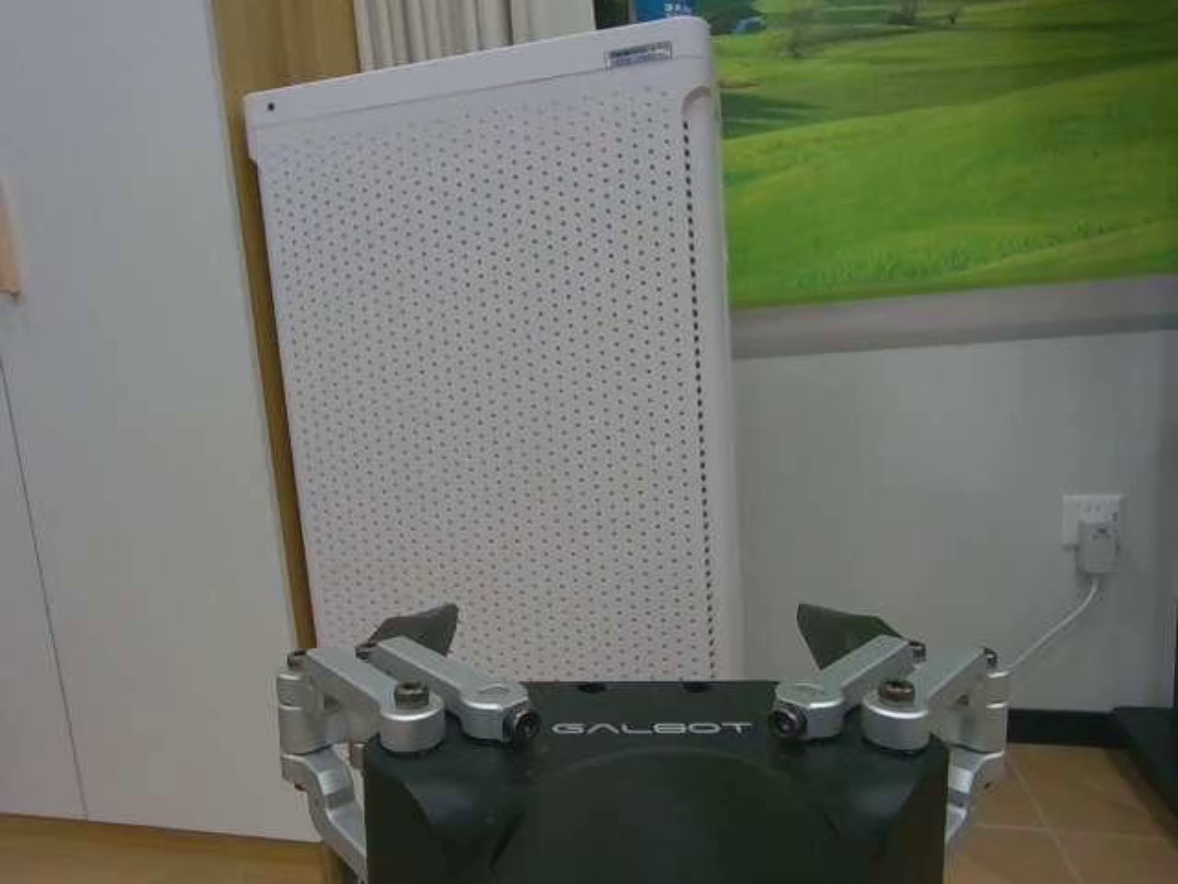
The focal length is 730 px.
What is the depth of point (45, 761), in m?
1.085
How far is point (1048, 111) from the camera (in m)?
1.091
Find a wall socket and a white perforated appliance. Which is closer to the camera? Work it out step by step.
Wall socket: pixel (1081, 507), depth ≈ 116.2 cm
White perforated appliance: pixel (497, 221), depth ≈ 81.4 cm
Compare the depths: 81.4 < 116.2
Closer to the camera: white perforated appliance
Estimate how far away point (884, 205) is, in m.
1.164
